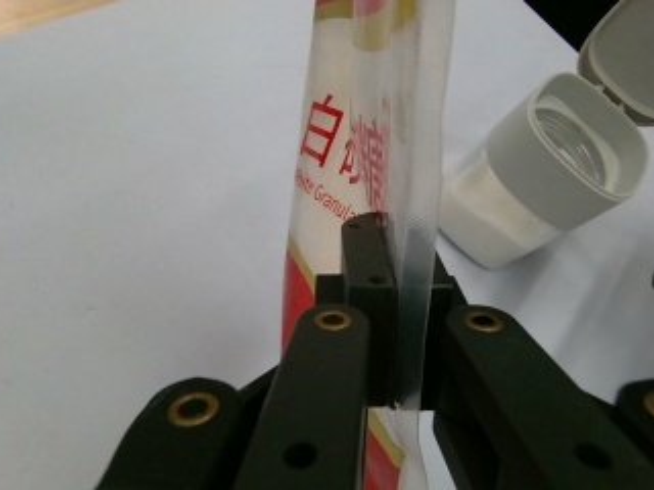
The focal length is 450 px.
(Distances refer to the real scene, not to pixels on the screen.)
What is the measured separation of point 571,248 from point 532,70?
190mm

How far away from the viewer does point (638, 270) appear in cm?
36.0

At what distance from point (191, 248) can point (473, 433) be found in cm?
19.9

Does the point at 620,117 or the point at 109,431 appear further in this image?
the point at 620,117

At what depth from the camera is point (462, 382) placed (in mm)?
67

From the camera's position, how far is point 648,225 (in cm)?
38.9

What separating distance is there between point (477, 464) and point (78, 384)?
0.189 m

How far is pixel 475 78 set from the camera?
389 mm

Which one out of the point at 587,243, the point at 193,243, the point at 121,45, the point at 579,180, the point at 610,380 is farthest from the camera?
the point at 587,243

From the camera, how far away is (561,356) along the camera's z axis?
29.7cm

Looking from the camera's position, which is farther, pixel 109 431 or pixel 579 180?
pixel 579 180

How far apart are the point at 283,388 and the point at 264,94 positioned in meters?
0.274

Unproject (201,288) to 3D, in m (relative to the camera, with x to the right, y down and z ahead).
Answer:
(-0.066, 0.023, 0.234)

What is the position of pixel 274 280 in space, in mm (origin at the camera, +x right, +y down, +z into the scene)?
(-29, 20, 251)

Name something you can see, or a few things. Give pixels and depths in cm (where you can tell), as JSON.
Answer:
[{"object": "jar", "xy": [540, 168], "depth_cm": 22.4}, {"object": "bag", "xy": [366, 143]}]

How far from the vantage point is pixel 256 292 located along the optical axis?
0.244 metres

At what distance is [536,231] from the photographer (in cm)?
25.5

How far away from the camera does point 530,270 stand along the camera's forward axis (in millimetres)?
318
